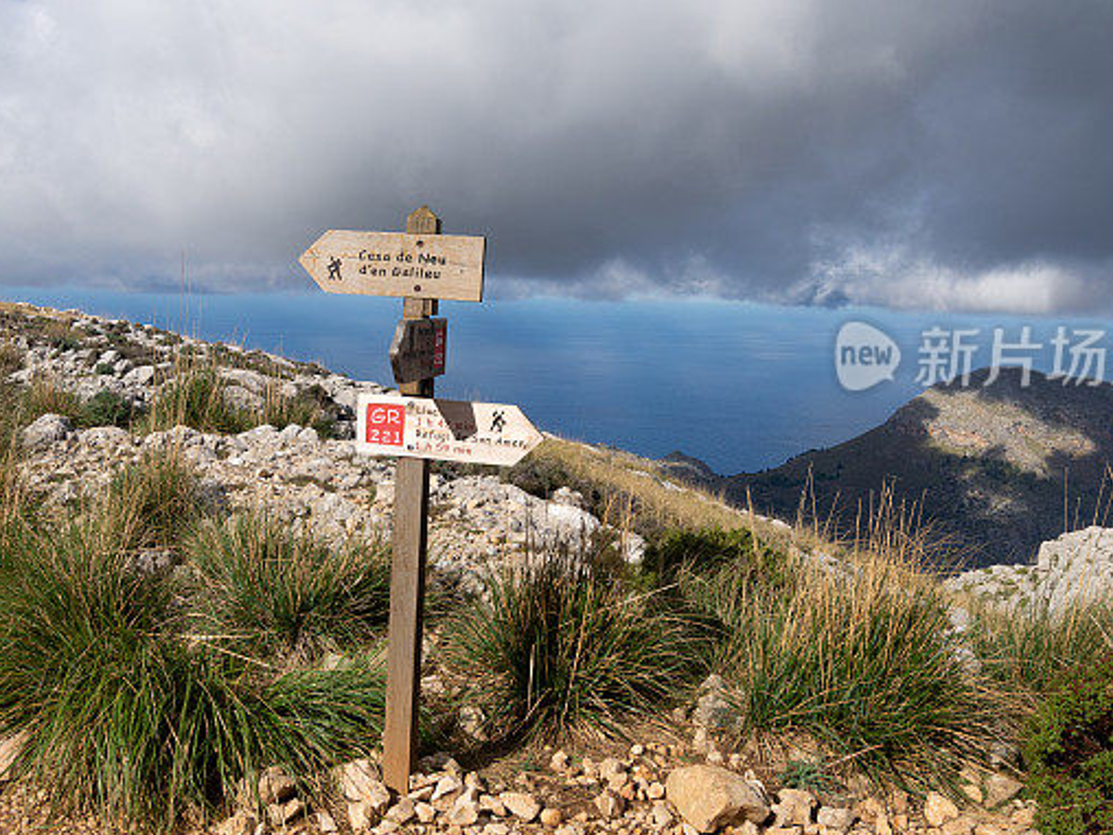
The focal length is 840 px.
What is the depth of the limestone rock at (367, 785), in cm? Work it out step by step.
Opposite edges: (348, 762), (379, 812)
True size ≈ 27.0 cm
Size in the image = √((379 - 348)² + (812 - 762)²) = 59 px
Depth = focal length × true size / size in the image = 840 × 27.0 / 59 = 384.4 cm
